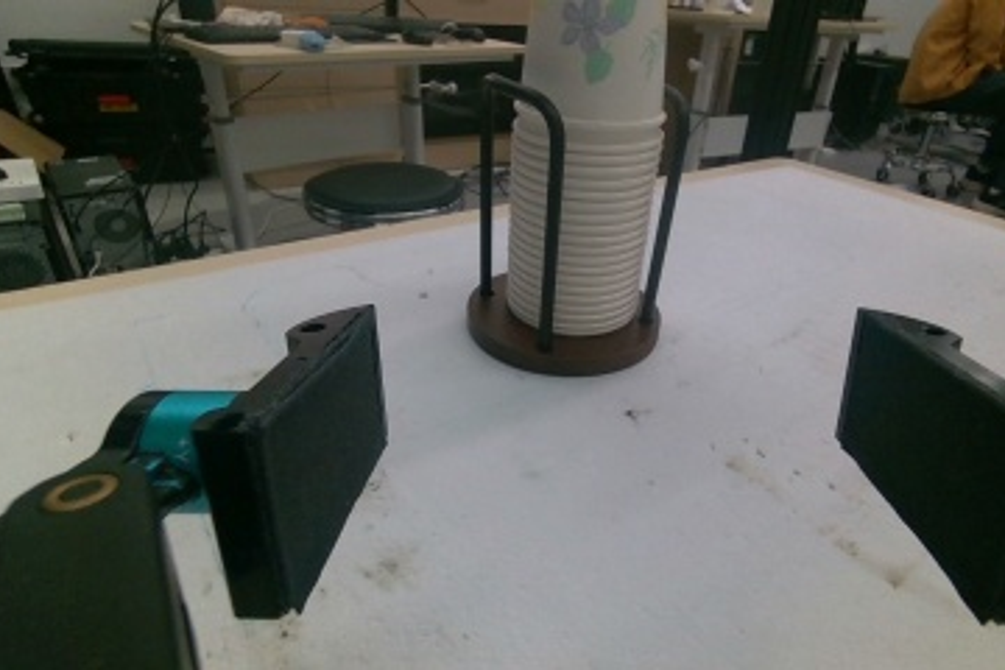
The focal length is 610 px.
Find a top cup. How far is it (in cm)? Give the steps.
Location: (593, 65)
Edges: (526, 61), (663, 61)
Apparent size = 663 - 526 = 137 px
Real size ≈ 5.9 cm
Depth = focal length * real size / apparent size = 610 * 5.9 / 137 = 26.3 cm
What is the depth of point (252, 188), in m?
2.324
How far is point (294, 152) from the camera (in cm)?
172.7
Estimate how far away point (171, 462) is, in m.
0.072
